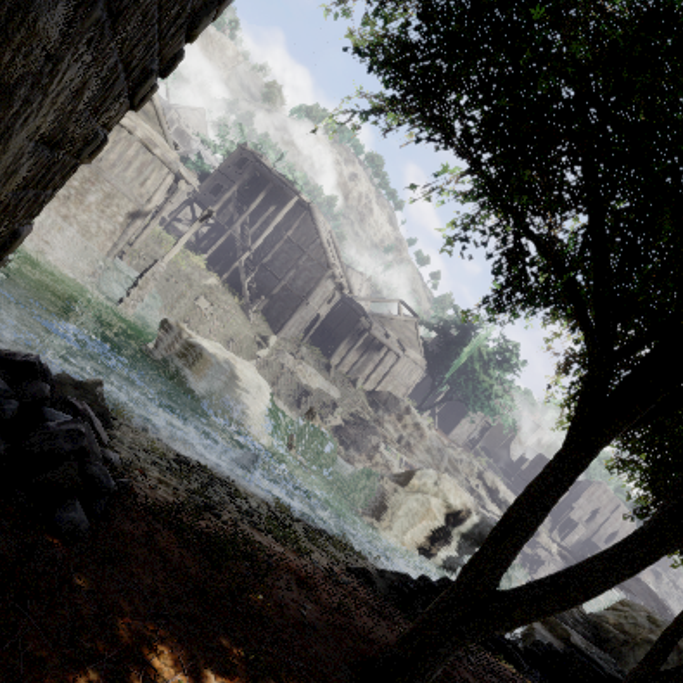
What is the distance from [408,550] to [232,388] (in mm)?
10299

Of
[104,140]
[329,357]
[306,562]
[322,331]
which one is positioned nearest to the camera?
[104,140]

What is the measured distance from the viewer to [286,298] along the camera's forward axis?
4197 centimetres

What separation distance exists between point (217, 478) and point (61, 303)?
11.3m

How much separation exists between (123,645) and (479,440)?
67822mm

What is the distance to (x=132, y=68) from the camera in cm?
473

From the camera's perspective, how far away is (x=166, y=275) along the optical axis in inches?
1369

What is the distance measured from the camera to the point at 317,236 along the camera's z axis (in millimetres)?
42831

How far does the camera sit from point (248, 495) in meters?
11.7

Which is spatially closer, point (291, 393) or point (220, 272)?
point (291, 393)

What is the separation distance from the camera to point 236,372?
2258cm

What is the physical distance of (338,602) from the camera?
707 centimetres

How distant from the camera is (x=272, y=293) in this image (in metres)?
42.1

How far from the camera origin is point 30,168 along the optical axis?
4.16 m

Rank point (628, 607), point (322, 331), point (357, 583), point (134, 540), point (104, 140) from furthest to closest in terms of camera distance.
point (322, 331) → point (628, 607) → point (357, 583) → point (104, 140) → point (134, 540)

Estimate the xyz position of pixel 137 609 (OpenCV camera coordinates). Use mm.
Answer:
(-1612, 2133, 4247)

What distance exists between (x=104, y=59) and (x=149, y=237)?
1386 inches

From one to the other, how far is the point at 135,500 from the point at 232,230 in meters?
37.8

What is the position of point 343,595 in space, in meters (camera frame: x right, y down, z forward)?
(0.03, 3.65, 7.66)

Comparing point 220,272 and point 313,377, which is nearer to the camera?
point 313,377

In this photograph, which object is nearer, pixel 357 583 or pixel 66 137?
pixel 66 137

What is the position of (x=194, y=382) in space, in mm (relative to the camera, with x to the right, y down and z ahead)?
(-5520, 1640, 20794)

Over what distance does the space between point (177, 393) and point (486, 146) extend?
15044 mm
